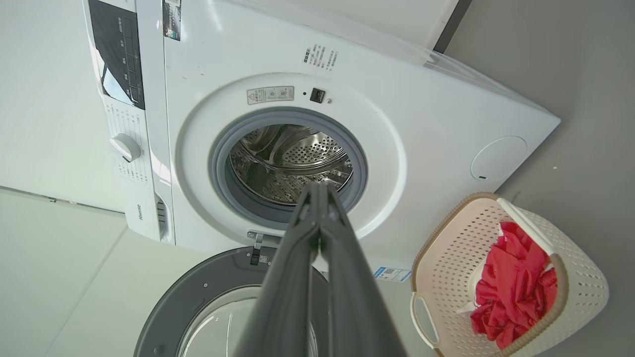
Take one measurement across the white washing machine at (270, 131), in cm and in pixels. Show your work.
Actual size ≈ 82.4 cm
Endpoints: (106, 108), (518, 166)
Size in pixels = √((518 − 106)² + (166 − 108)²) = 416 px
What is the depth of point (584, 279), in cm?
31.3
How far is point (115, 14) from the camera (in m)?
0.344
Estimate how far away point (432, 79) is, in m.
0.394
